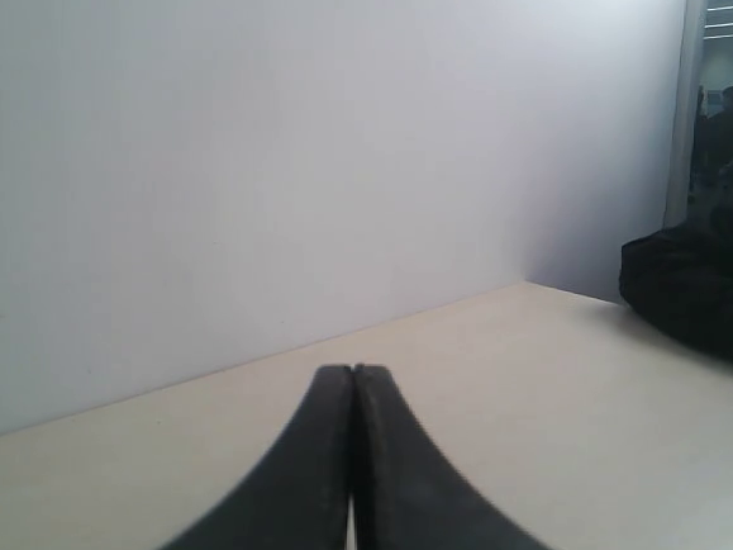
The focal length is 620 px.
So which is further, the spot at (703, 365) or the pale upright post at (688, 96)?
the pale upright post at (688, 96)
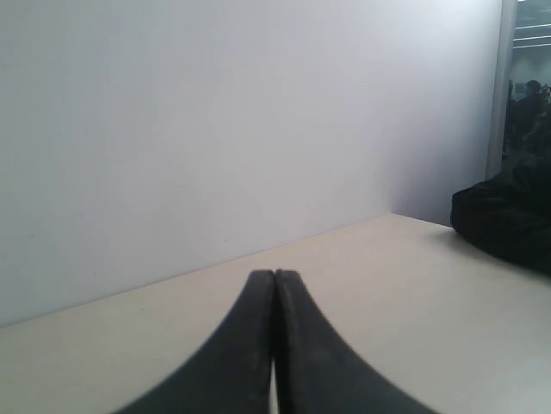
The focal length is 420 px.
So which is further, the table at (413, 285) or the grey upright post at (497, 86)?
the grey upright post
